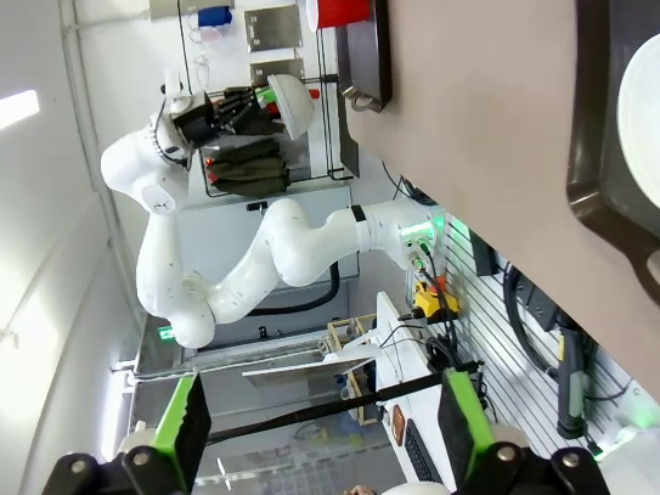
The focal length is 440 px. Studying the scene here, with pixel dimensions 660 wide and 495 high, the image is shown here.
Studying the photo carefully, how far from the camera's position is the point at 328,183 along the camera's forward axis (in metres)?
4.814

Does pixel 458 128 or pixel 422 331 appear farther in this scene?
pixel 422 331

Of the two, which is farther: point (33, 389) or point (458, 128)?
point (33, 389)

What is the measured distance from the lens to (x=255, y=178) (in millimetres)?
4413

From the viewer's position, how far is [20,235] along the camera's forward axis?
230.9cm

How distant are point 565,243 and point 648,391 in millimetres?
167

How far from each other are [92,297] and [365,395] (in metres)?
3.279

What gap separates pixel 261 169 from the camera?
4.459 meters

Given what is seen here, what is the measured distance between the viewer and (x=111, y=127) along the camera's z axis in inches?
153.75

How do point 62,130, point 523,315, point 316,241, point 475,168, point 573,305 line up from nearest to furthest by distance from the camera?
point 573,305 < point 475,168 < point 523,315 < point 316,241 < point 62,130

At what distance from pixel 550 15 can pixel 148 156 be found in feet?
2.123

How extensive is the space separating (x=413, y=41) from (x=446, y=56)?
9.9 centimetres

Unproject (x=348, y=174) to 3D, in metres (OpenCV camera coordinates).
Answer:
(0.207, -0.821, 4.919)

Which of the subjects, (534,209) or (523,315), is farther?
(523,315)

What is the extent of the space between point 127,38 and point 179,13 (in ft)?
1.849

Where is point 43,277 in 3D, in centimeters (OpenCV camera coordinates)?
(-191.5, 19.1, 251.5)

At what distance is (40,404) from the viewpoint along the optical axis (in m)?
2.091

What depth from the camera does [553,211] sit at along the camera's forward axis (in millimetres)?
409

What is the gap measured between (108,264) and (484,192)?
13.025 feet

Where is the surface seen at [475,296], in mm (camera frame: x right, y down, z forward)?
(311, 102, 902)

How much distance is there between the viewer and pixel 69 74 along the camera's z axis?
11.267ft

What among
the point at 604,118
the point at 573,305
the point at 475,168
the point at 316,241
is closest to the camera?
the point at 604,118

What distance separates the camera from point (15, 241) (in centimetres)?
223.9
